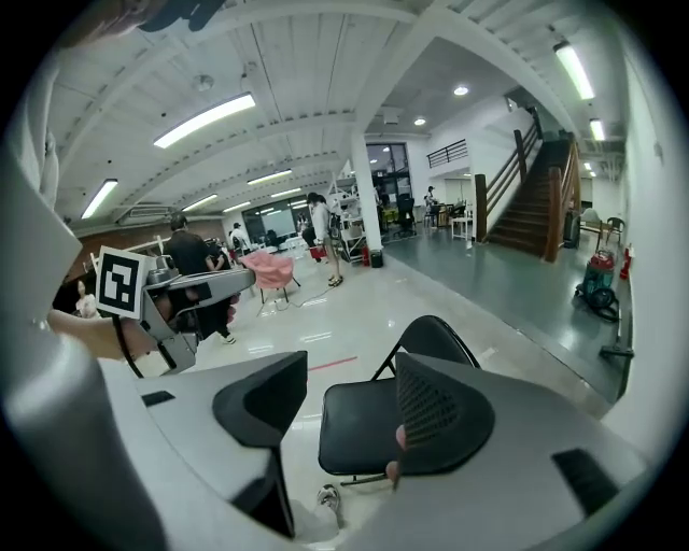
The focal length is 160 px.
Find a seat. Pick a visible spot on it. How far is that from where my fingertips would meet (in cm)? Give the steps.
Where the fingertips would meet: at (337, 351), depth ≈ 10.7 cm
Seat: at (273, 270), depth ≈ 239.8 cm
Forward = object depth − fingertip depth = 239.8 − 10.7 = 229.1 cm
Right of the fingertips ≈ -114.1 cm
Down from the fingertips ≈ -12.1 cm
Distance = √(forward² + right² + down²) = √(229.1² + (-114.1)² + (-12.1)²) = 256.2 cm
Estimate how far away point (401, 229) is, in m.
4.932
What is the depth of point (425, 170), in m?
4.231
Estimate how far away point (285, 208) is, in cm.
448.6
